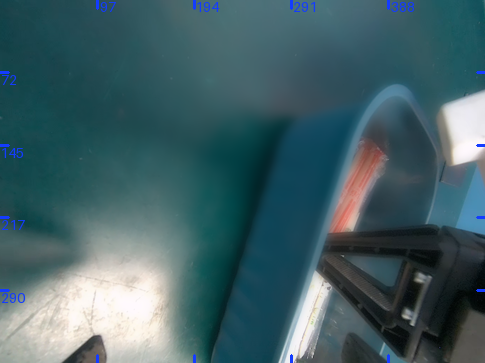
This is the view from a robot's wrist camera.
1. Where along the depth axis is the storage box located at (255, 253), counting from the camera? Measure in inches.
roughly 6.2in
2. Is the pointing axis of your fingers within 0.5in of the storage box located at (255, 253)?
no
